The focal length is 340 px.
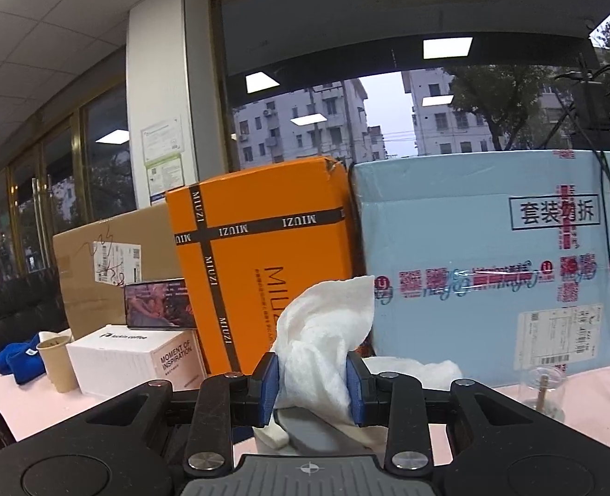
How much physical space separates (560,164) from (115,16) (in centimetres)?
281.6

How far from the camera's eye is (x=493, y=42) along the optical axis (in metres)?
2.771

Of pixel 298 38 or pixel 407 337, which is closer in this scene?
pixel 407 337

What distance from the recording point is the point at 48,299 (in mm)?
1887

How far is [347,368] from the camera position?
117mm

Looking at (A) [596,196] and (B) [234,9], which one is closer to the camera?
(A) [596,196]

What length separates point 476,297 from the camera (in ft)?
1.160

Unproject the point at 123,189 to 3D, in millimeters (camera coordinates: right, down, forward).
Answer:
(-1614, -554, 2778)

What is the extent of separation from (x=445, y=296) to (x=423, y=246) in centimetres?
6.2

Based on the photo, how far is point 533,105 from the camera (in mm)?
2819

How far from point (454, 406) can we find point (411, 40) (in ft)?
12.958

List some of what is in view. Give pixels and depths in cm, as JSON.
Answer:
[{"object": "brown carton", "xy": [109, 264], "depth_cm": 55.0}, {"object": "light blue box", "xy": [517, 264], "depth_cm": 33.8}, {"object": "container", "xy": [317, 431], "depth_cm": 12.0}, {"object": "crumpled white cloth", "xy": [322, 338], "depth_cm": 13.0}, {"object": "white box", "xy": [137, 362], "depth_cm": 41.9}, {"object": "orange MIUZI box", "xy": [262, 264], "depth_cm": 38.7}]

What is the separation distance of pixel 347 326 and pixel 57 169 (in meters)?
3.935

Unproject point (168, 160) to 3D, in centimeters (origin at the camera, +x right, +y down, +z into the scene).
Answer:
(-80.4, -53.0, 190.1)

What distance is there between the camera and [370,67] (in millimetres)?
3285

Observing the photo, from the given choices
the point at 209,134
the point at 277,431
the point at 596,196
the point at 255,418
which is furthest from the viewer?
the point at 209,134

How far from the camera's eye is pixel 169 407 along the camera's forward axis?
0.080 meters

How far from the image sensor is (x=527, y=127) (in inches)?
114.87
